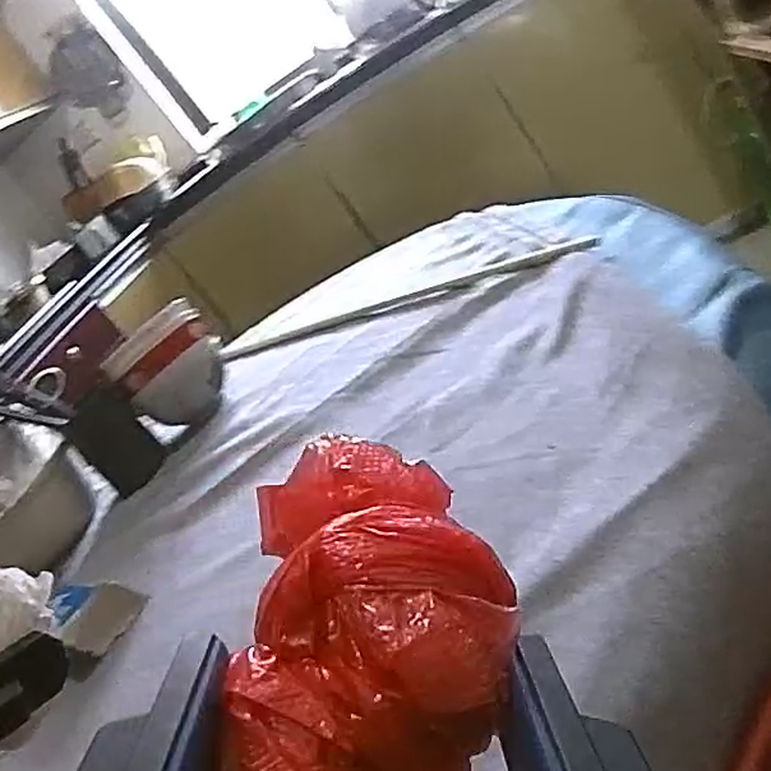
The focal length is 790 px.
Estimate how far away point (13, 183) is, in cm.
231.1
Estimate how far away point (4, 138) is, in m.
2.02
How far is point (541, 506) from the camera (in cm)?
36.4
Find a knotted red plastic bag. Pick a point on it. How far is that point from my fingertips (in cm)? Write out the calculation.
Where the fingertips would meet: pixel (358, 661), depth ≈ 12.9 cm
Knotted red plastic bag: pixel (365, 695), depth ≈ 10.6 cm
Ahead = object depth − fingertip depth = 10.6 − 12.9 = -2.3 cm
Right of the fingertips ≈ 0.1 cm
Down from the fingertips ≈ -0.2 cm
Distance = √(ahead² + right² + down²) = √((-2.3)² + 0.1² + (-0.2)²) = 2.3 cm
